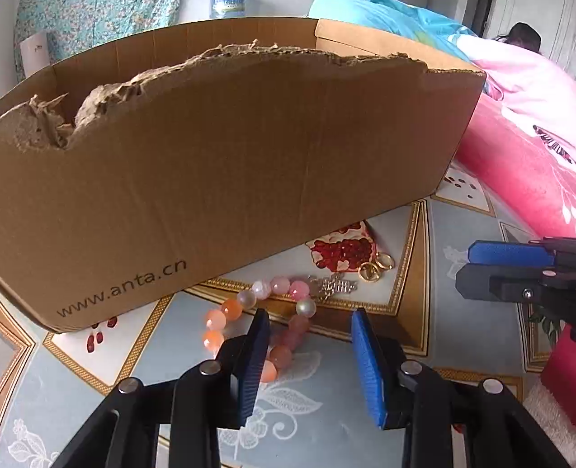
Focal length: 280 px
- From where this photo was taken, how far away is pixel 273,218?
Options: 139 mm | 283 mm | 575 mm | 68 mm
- 139 mm
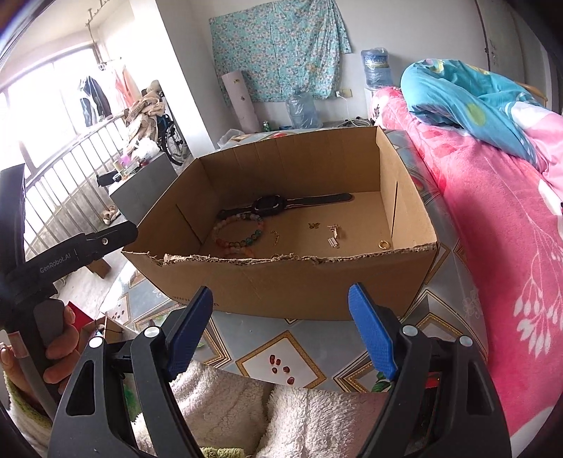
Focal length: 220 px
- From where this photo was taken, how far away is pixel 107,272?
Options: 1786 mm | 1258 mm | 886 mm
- 1258 mm
